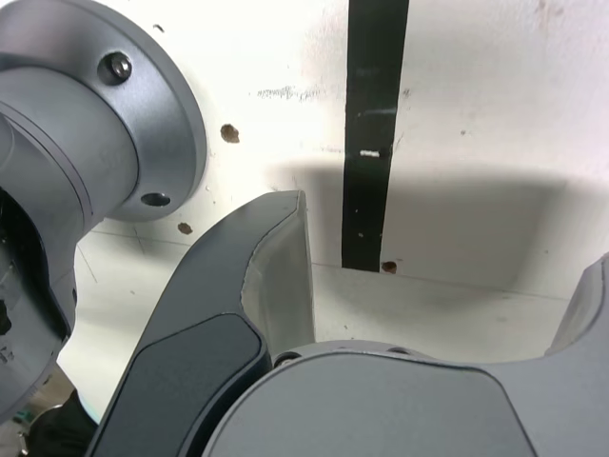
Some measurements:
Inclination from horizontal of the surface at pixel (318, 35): 0°
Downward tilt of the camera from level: 50°
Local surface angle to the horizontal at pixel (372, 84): 1°
